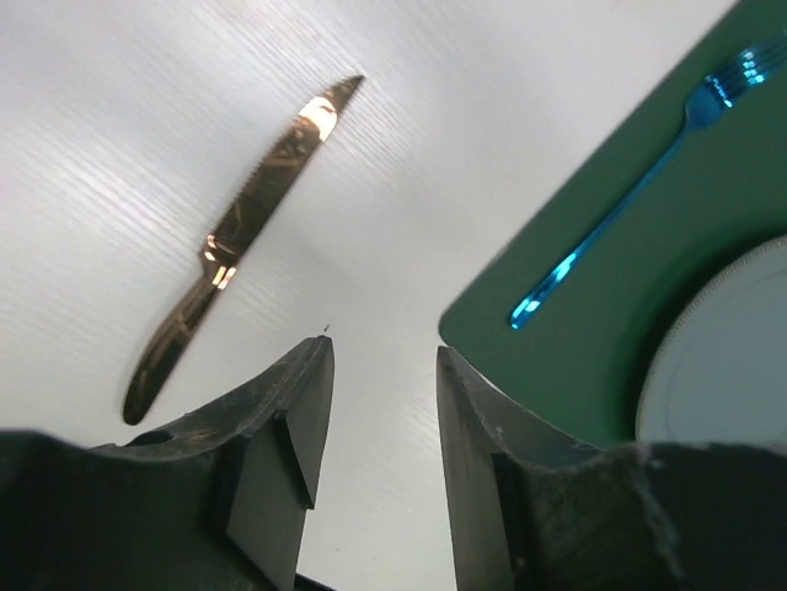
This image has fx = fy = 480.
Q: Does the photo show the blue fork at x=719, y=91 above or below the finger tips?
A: In the photo, the blue fork at x=719, y=91 is above the finger tips.
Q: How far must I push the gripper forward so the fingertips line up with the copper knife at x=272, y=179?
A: Close to 11.3 centimeters.
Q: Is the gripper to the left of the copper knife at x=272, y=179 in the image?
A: no
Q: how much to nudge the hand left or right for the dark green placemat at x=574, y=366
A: It's 12.2 centimeters right.
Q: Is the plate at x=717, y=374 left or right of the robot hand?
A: Right.
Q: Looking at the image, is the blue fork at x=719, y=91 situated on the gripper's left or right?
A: Right, I think.
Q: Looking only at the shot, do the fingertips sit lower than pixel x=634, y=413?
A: No.
